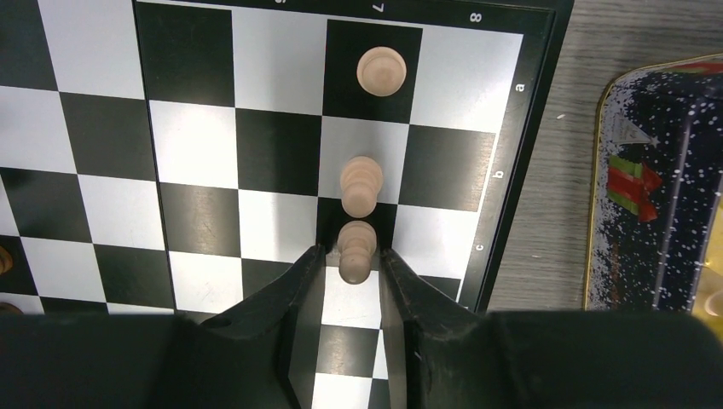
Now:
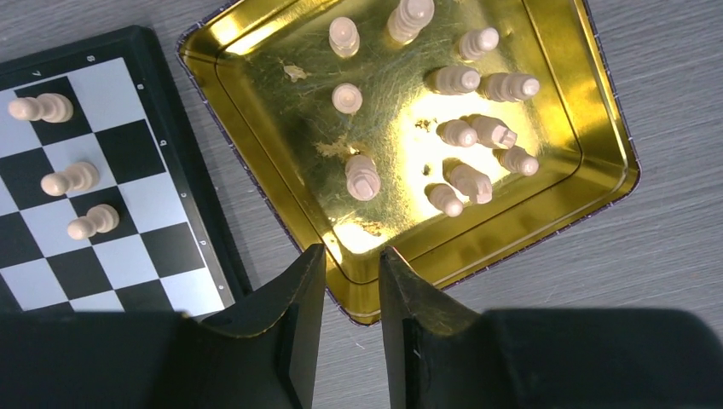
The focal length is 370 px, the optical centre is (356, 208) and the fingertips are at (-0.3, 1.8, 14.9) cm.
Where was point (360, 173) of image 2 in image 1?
out of view
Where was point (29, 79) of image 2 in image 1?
[362, 13]
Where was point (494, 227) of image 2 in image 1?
out of view
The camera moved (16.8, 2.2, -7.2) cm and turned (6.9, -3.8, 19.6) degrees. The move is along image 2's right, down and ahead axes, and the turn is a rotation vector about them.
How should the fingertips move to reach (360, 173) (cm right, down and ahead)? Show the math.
In image 1: out of view, so can't triangulate
Depth by eye ≈ 18.4 cm
Right of the camera = (x − centre x) × depth / focal length = (360 − 356) × 18.4 / 370 = 0.2 cm
Down from the camera = (y − centre y) × depth / focal length = (173 − 208) × 18.4 / 370 = -1.7 cm
Offset = (right, down, depth) − fingertips = (0.2, -1.7, 18.4) − (-0.3, 1.8, 14.9) = (0.5, -3.5, 3.5) cm
Is that point where the fingertips would close? no
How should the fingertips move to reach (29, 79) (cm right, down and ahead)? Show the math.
In image 1: (362, 13)
Lens distortion: small
With the camera's turn undone = (362, 13) rotated by (-6.9, 3.8, -19.6) degrees = (330, 71)
Disparity in x = 330 − 29 = 301 px
Pixels from centre = 330 − 356 = -26 px
Depth = (focal length × move right − pixels from centre × move ahead) / disparity = (370 × 16.8 − (-26) × (-7.2)) / 301 = (6216 − 187.2) / 301 = 6028.8 / 301 = 20.0 cm
Right of the camera ≈ -17.9 cm
Down from the camera ≈ -7.1 cm
Offset = (right, down, depth) − fingertips = (-17.9, -7.1, 20.0) − (-0.3, 1.8, 14.9) = (-17.6, -8.9, 5.1) cm
Is that point where the fingertips would close? no
